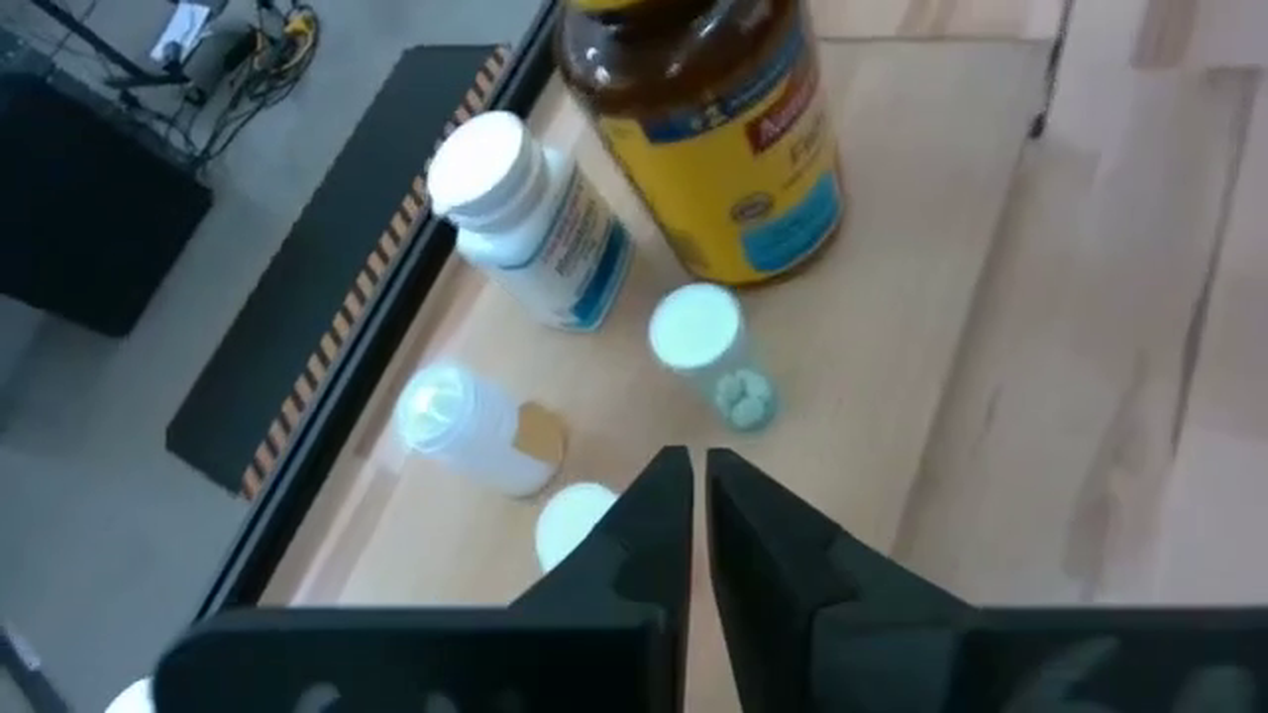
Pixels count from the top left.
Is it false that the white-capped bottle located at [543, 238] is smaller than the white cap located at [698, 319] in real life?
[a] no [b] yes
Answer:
[b] yes
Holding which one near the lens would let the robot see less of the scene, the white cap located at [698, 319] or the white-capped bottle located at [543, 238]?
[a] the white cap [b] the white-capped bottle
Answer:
[b] the white-capped bottle
